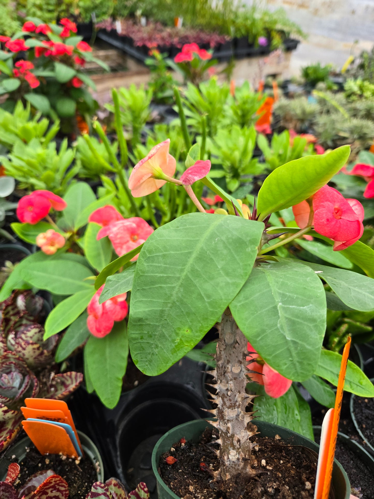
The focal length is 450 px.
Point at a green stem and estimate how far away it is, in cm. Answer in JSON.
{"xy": [119, 129], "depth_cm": 41.7}
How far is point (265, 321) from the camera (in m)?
0.205
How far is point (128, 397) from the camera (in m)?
0.438
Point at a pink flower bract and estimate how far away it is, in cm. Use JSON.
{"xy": [150, 168], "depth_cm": 25.0}
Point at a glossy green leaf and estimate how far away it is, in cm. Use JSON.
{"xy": [187, 283], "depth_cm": 20.9}
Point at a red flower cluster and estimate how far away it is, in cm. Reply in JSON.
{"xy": [332, 217], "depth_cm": 22.7}
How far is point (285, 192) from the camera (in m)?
0.228
